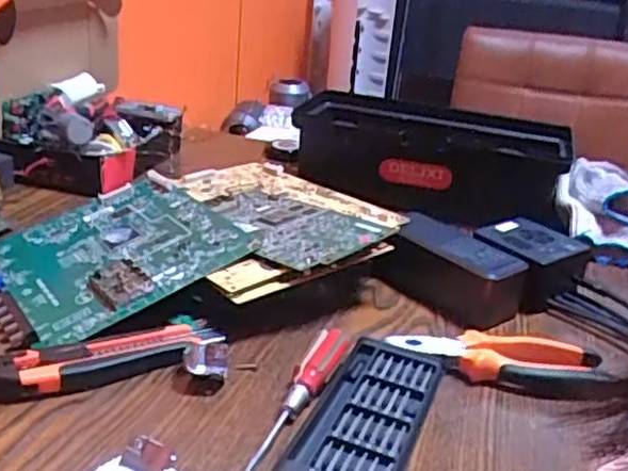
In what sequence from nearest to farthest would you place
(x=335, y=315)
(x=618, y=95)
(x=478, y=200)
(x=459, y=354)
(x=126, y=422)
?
(x=126, y=422) → (x=459, y=354) → (x=335, y=315) → (x=478, y=200) → (x=618, y=95)

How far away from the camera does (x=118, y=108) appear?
0.849m

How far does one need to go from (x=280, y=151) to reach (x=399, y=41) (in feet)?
2.230

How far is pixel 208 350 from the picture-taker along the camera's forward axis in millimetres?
492

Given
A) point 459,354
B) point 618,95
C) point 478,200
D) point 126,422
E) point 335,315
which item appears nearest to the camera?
point 126,422

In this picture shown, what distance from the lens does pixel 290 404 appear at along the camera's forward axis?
0.452m

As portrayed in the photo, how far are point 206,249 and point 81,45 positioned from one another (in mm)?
578

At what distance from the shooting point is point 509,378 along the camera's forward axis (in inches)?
19.59

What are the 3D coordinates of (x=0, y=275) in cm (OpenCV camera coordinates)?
(-25.4, 3.2, 56.2)

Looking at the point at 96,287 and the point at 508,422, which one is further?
the point at 96,287

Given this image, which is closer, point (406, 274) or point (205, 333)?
point (205, 333)

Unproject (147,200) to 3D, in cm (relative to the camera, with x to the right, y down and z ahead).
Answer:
(-15.5, -3.2, 65.2)

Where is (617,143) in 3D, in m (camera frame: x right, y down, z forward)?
(0.575, -0.175, 1.354)

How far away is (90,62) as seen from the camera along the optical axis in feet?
3.513

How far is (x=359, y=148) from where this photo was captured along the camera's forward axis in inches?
29.95

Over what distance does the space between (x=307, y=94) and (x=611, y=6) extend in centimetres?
72.7

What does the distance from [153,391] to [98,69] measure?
785mm

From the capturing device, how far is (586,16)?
147.9 centimetres

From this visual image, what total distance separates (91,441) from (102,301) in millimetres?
131

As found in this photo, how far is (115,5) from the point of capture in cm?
91.2

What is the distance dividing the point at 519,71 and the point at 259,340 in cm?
99.3

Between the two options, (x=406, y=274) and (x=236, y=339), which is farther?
(x=406, y=274)

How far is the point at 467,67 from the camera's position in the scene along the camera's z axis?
4.411 ft
